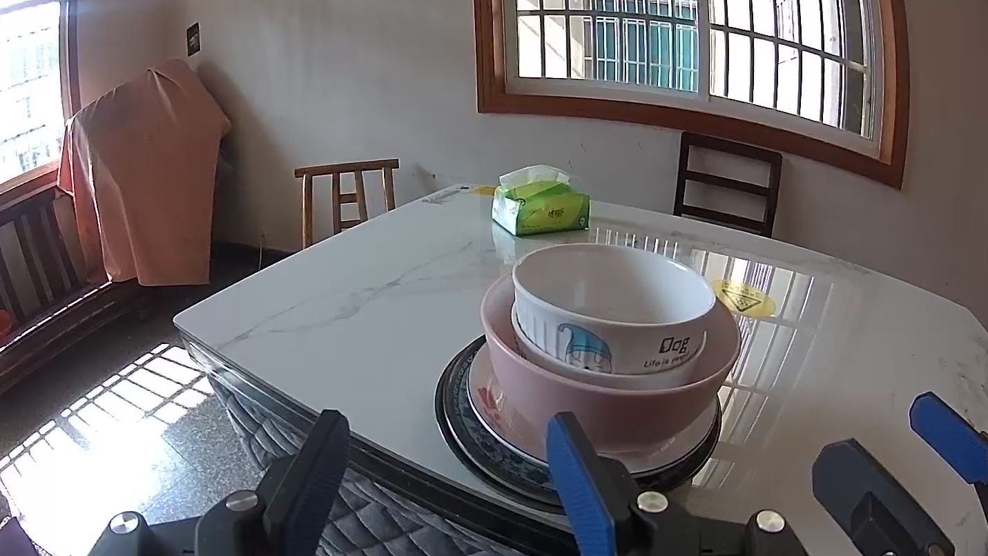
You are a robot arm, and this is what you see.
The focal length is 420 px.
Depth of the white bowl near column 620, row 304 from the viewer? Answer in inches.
Roughly 9.2 in.
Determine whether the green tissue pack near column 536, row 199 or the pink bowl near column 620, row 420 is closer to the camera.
The pink bowl is the nearer one.
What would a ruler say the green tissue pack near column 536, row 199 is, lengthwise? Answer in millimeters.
I make the green tissue pack near column 536, row 199 about 149 mm.
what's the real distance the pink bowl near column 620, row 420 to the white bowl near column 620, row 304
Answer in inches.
Estimated: 3.4 in.
